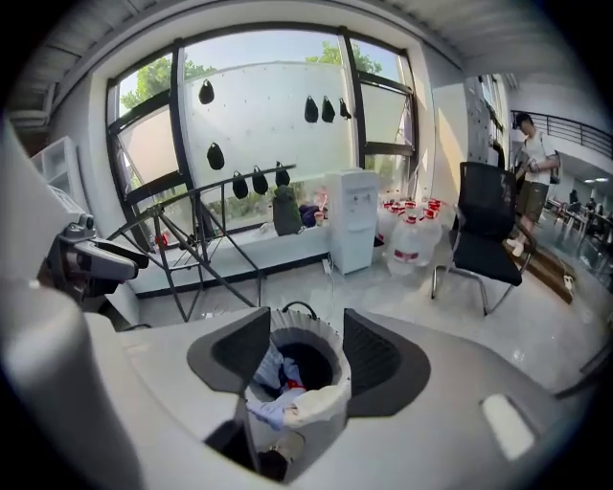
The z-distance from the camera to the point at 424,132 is 4.0 feet.
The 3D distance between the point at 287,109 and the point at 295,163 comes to 1.7 feet.
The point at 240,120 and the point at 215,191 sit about 2.3 feet from each other.
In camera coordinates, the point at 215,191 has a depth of 4.0 feet.
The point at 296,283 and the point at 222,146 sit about 4.6 feet from each other.
